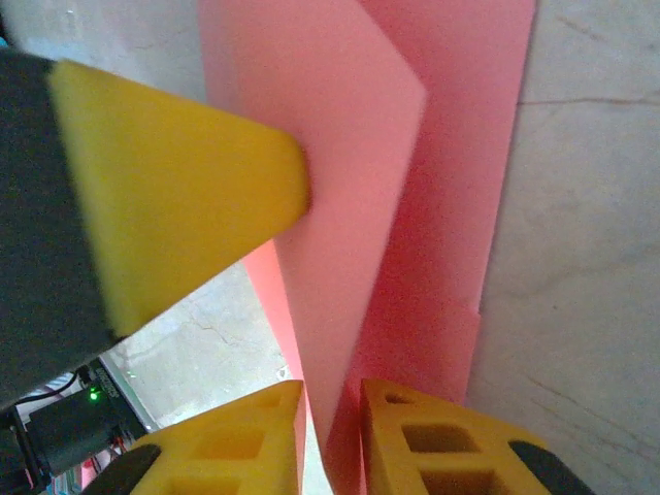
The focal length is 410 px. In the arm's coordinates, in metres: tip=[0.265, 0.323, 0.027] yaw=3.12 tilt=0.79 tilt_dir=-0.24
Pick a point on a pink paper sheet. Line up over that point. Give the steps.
Pink paper sheet: pixel (384, 301)
Where the gripper would land: (367, 378)
Error right in the image ~ 0.005 m
Error up in the image ~ 0.022 m
Image right, in the arm's axes = (cos(yaw), sin(yaw)) = (cos(3.12), sin(3.12)) = (-1.000, 0.022)
Image up, in the arm's axes = (-sin(yaw), cos(yaw)) = (-0.022, -1.000)
Move = error right * image right + error up * image up = 0.005 * (-1.000, 0.022) + 0.022 * (-0.022, -1.000) = (-0.005, -0.022) m
Target = tip + move = (0.265, 0.323) + (-0.005, -0.022) = (0.260, 0.301) m
Distance to move = sqrt((-0.005)**2 + (-0.022)**2) = 0.023 m
Lined up before moving (within 0.02 m)? 0.023 >= 0.02, so no
